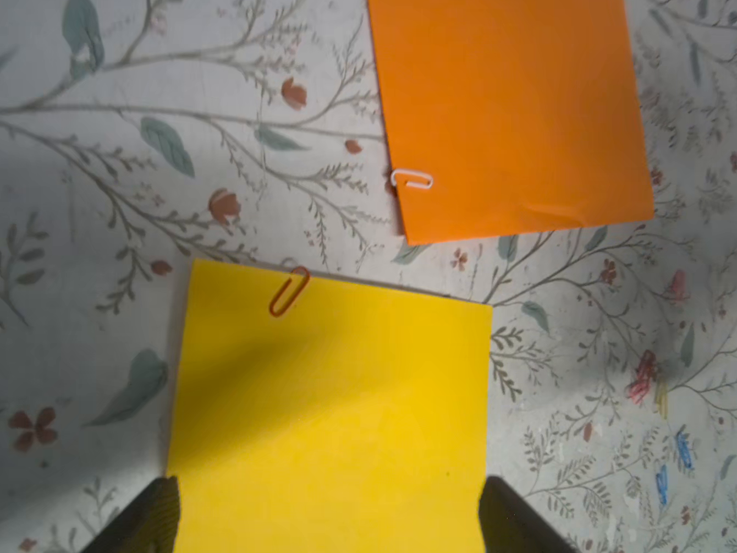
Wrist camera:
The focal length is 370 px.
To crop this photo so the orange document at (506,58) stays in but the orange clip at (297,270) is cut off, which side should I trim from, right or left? left
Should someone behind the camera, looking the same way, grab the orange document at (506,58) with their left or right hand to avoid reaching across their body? right
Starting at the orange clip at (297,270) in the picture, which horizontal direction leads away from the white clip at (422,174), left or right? left
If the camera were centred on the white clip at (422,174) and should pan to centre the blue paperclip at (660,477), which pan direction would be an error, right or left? left
